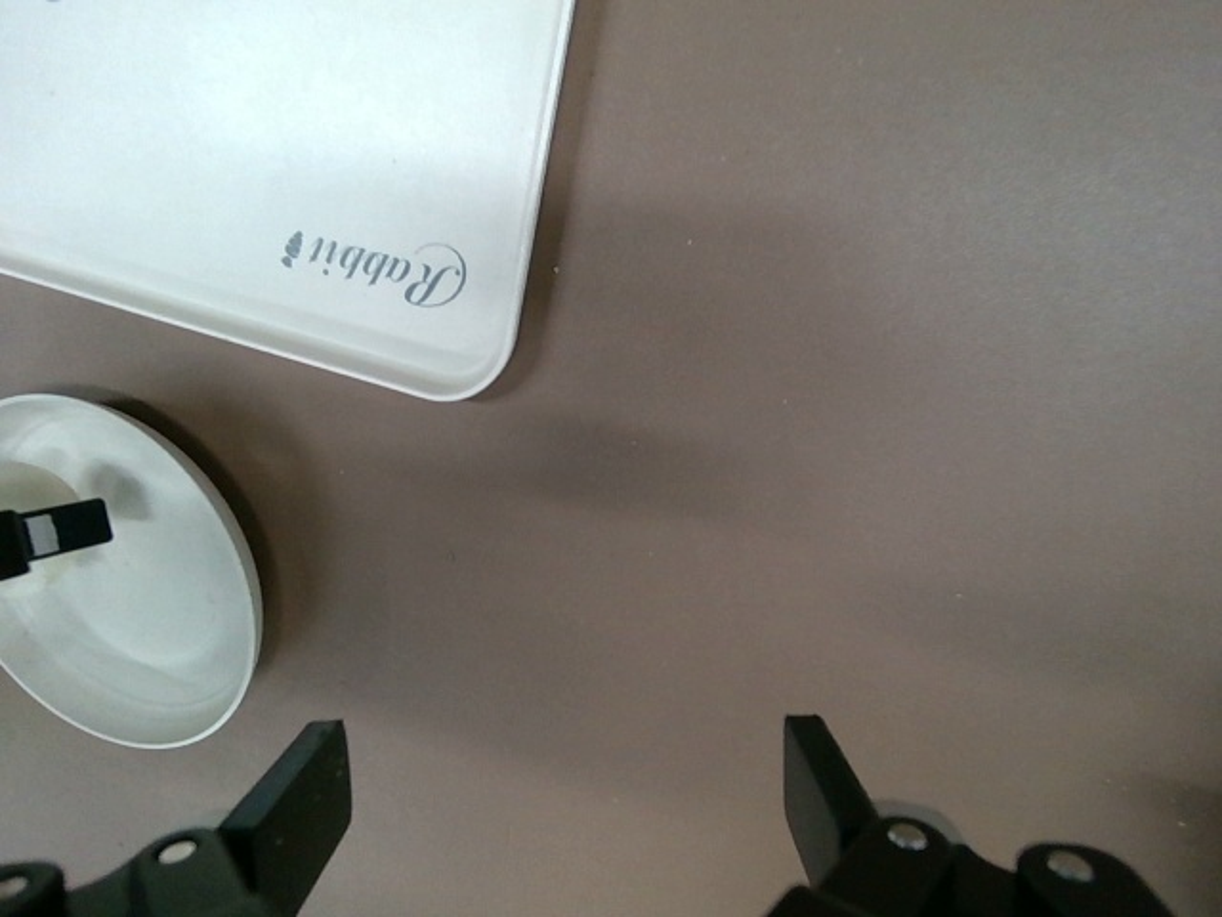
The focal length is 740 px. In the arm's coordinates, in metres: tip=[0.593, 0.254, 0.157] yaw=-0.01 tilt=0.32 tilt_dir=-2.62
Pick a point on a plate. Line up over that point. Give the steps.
Plate: pixel (134, 633)
Going straight down, the gripper lands at: (689, 505)
Gap right in the picture ~ -0.312 m
Gap up in the picture ~ -0.099 m
Picture right, in the arm's axes = (cos(yaw), sin(yaw)) = (cos(-0.01), sin(-0.01)) = (1.000, -0.010)
Picture up, in the arm's axes = (-sin(yaw), cos(yaw)) = (0.010, 1.000)
Move = gap right * picture right + gap up * picture up = -0.312 * (1.000, -0.010) + (-0.099) * (0.010, 1.000) = (-0.313, -0.096) m
New position = tip + move = (0.593, 0.254) + (-0.313, -0.096) = (0.280, 0.158) m
Length of the move = sqrt((-0.313)**2 + (-0.096)**2) = 0.327 m
Already lined up (within 0.02 m)? 0.327 >= 0.02, so no
